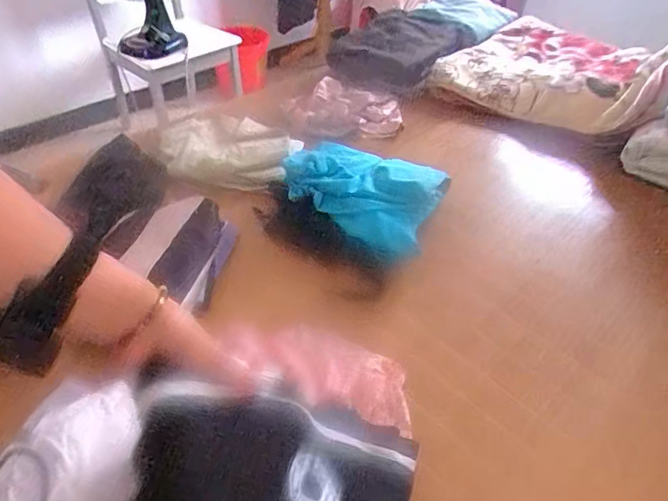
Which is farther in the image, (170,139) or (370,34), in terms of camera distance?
(370,34)

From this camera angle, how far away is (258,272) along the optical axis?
892 mm

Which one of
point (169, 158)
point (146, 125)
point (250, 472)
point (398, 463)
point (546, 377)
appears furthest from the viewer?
point (146, 125)

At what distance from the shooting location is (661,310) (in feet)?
2.511

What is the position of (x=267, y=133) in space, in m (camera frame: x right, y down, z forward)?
(-0.138, -0.244, 1.011)

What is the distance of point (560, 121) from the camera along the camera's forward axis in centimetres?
113.4

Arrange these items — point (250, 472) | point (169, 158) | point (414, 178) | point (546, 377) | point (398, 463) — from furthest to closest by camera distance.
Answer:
point (169, 158) > point (414, 178) > point (546, 377) > point (398, 463) > point (250, 472)

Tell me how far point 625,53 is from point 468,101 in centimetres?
44.6

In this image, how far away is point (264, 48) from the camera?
2178 mm

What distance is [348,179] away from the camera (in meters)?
0.838

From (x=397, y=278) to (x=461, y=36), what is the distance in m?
1.015

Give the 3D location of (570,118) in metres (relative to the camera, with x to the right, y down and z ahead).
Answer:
(0.541, -0.301, 1.109)

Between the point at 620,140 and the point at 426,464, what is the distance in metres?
0.861

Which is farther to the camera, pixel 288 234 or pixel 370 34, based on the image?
pixel 370 34

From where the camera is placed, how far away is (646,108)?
1.001 m

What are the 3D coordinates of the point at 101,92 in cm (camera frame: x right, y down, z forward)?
(-98.4, -66.6, 205.0)

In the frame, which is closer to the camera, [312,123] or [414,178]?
[414,178]

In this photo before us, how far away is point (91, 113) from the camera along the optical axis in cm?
210.0

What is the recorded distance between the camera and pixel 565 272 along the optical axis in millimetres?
823

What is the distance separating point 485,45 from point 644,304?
980 mm

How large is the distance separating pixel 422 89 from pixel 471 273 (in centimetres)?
68.9

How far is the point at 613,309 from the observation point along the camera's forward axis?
77.0 cm

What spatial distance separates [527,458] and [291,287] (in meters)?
0.449
